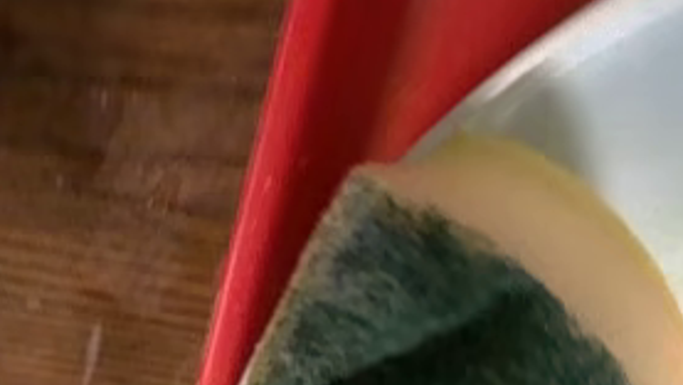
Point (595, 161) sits 100 mm from the camera.
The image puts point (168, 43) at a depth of 99 mm.
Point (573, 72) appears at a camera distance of 96 mm.
